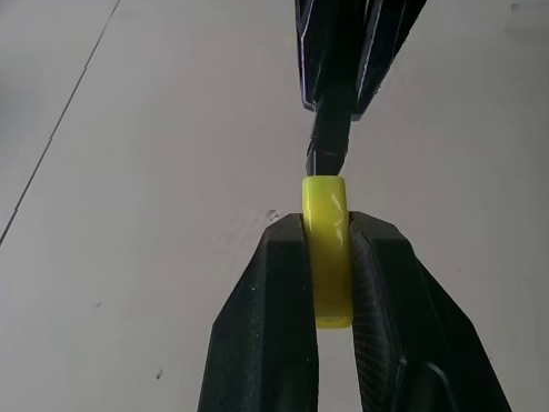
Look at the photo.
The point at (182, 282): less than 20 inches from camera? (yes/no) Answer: yes
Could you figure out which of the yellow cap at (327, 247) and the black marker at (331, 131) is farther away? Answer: the black marker
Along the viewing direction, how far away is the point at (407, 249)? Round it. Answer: roughly 3 inches
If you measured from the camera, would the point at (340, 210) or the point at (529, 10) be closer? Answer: the point at (340, 210)
